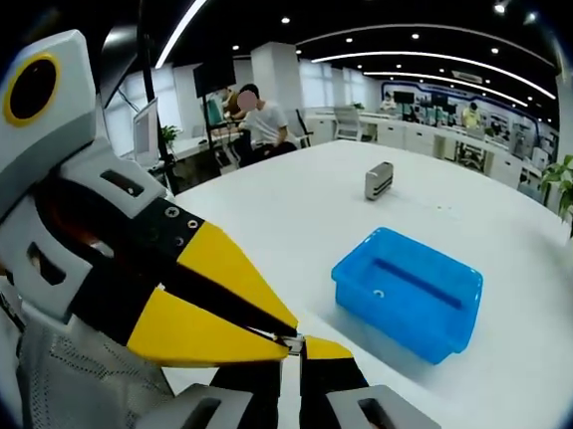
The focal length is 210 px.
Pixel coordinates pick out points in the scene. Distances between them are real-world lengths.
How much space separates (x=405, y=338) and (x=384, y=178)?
1.244 ft

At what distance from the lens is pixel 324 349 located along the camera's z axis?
7.9 cm

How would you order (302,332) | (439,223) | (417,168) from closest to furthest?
(302,332) → (439,223) → (417,168)

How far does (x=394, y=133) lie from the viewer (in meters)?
2.179

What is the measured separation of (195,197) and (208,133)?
132.8cm

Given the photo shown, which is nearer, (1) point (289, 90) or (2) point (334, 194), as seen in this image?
(2) point (334, 194)

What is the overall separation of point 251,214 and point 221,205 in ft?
0.362

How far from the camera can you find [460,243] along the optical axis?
0.294m

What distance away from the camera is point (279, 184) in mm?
595

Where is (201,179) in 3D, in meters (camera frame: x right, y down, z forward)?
(-1.062, -0.453, 2.483)

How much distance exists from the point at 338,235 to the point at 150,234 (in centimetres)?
33.0

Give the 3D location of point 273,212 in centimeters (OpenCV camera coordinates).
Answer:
(-2.8, -0.4, 45.6)

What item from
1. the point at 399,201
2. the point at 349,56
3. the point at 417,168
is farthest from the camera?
the point at 349,56

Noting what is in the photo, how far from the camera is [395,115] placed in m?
4.008

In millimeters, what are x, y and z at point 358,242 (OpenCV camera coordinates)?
(121, 46, 339)

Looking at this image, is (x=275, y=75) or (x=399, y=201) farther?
(x=275, y=75)

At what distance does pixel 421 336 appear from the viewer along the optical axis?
0.478ft

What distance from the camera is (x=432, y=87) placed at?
368.6 centimetres

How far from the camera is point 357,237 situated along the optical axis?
0.349 m

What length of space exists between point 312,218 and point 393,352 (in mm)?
294

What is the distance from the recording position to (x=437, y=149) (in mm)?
2060

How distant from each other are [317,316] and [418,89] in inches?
249.57

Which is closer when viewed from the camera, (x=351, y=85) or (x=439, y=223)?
(x=439, y=223)
